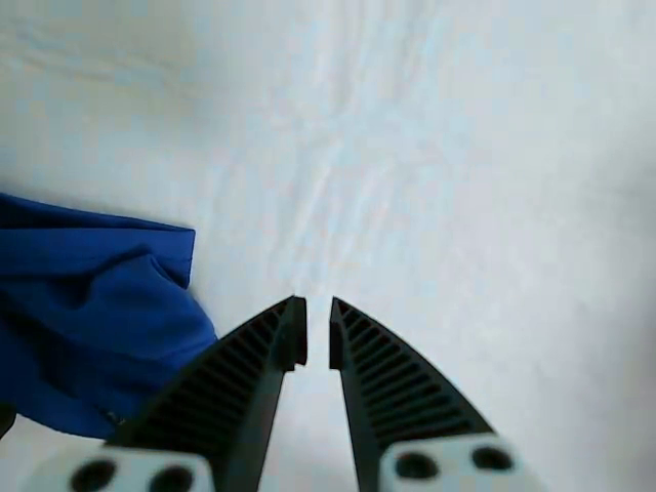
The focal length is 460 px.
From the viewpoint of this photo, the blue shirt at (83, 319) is 16.4 centimetres away.
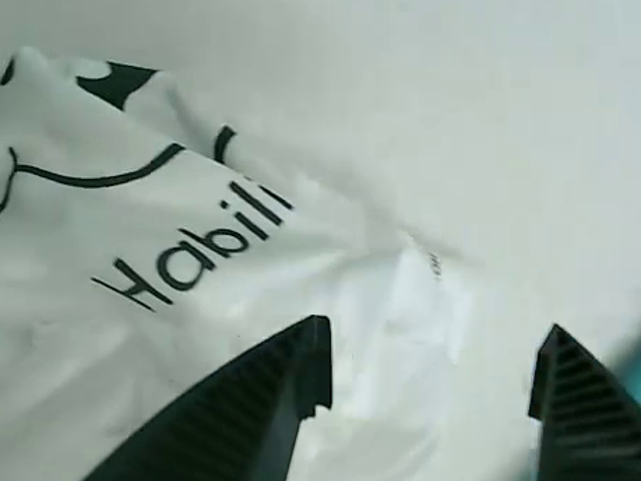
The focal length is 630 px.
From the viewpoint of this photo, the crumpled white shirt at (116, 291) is 21.1 centimetres away.
